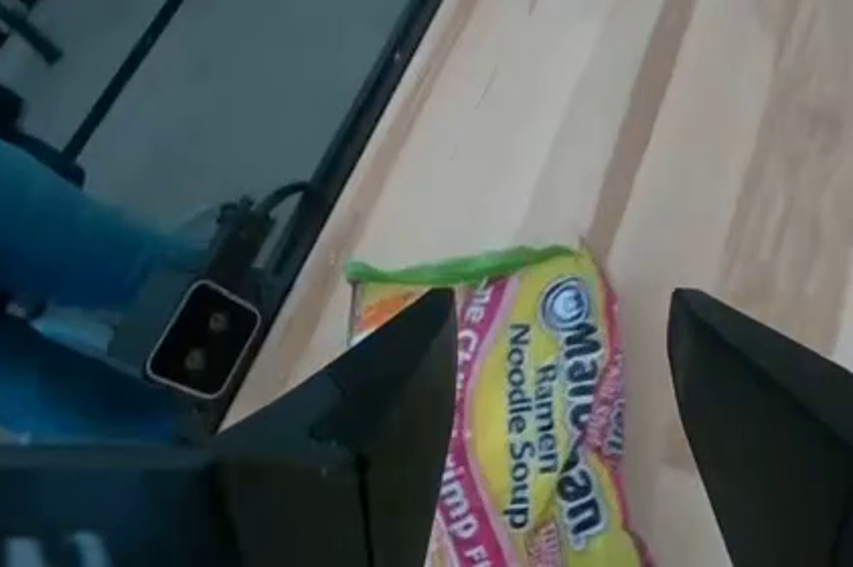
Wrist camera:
Which image direction, left or right, takes a centred tool away from the round face logo located at (566,302)? Answer in JSON.
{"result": "left"}
Nudging the round face logo located at (566,302) so it sits nearer the image's vertical centre line means moving it which way, left or right? Answer in JSON.
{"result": "left"}
